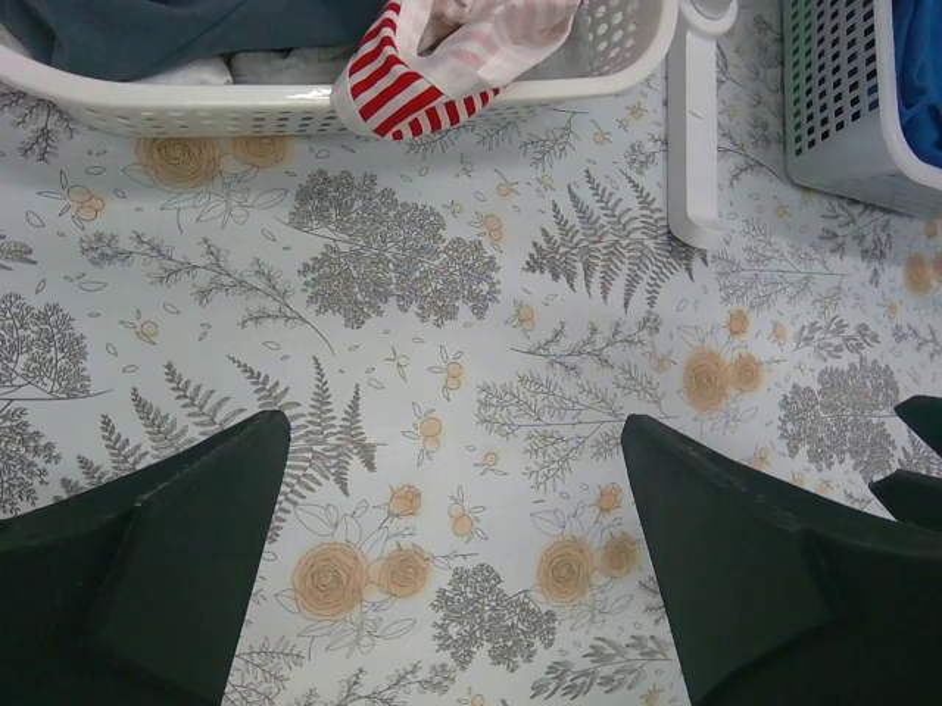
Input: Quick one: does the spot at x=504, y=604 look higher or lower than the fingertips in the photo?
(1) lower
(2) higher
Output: 1
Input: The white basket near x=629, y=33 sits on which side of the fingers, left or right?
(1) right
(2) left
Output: 1
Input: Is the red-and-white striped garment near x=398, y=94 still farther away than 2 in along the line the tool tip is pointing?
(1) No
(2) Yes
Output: 2
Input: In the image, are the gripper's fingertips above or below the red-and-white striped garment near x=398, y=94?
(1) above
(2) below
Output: 2
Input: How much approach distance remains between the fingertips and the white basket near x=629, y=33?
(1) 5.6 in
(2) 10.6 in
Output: 2
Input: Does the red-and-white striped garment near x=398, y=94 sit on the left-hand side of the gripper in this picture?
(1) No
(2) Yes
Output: 2
